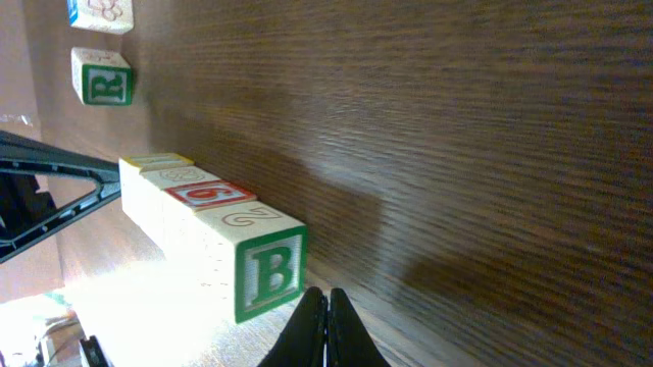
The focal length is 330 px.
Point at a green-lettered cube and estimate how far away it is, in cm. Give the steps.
Position in the image: (103, 76)
Edge pixels: (102, 50), (102, 105)
Size in the image = 105 − 50 = 55 px
Real size ≈ 4.1 cm
Distance from the camera = focal length × real size ÷ size in the image = 330 × 4.1 ÷ 55 = 24.6 cm
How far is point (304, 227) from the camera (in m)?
0.118
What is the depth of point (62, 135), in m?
0.506
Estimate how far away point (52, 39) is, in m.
0.471
